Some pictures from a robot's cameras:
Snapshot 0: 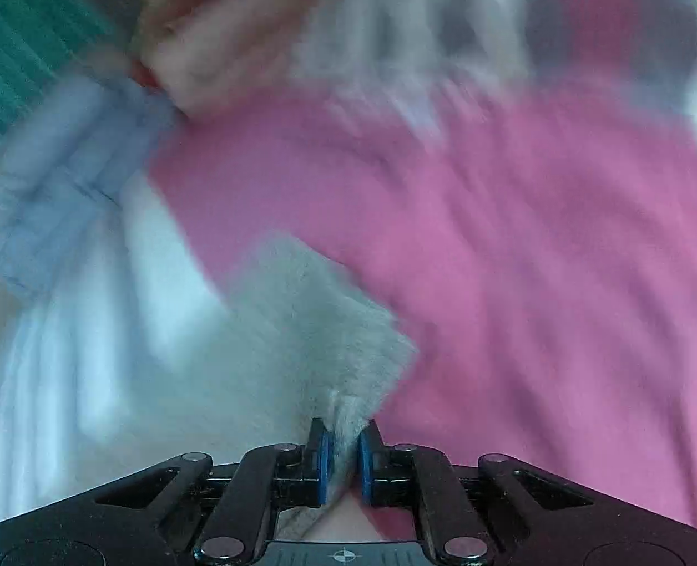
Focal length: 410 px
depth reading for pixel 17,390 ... 18.2 inches
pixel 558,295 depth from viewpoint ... 5.3 inches
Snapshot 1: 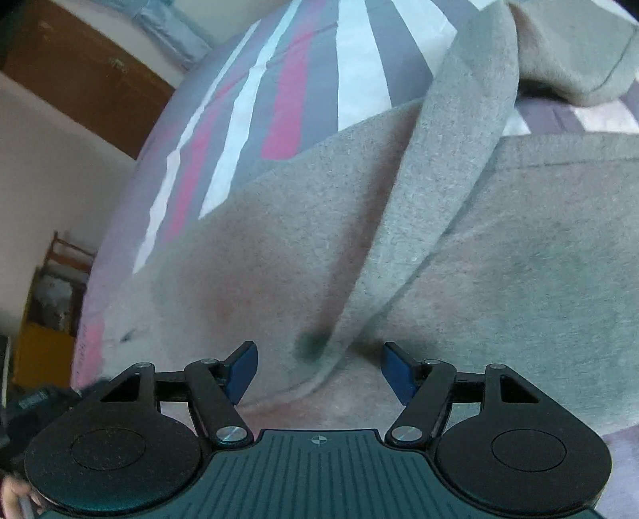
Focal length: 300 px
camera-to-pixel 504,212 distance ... 5.3 inches
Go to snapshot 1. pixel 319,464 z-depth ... 1.9 inches
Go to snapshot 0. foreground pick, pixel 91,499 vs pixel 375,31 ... pixel 91,499
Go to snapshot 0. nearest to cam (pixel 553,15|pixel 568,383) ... pixel 568,383
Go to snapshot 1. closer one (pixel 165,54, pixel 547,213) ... pixel 547,213
